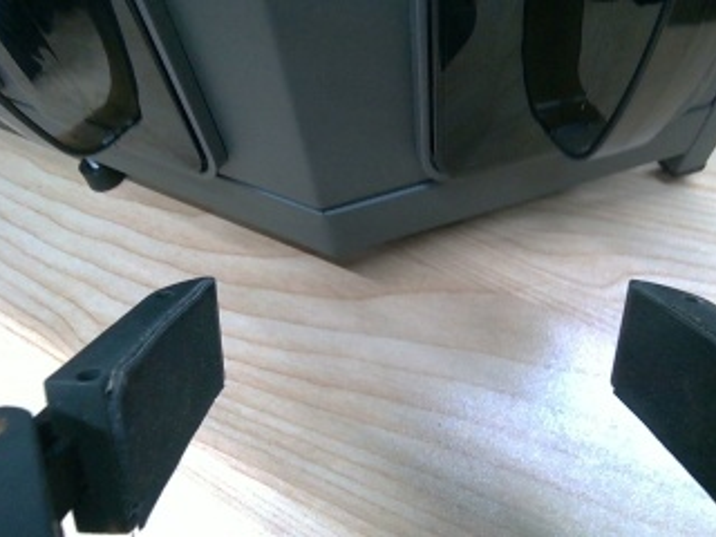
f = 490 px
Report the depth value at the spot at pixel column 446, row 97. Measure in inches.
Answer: 4.3 in.
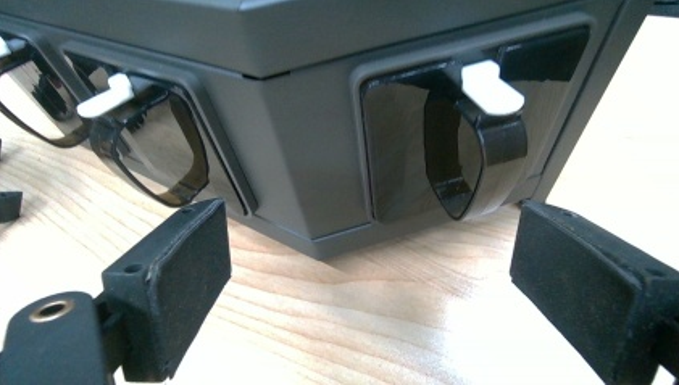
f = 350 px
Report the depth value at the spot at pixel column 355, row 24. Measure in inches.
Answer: 3.9 in.
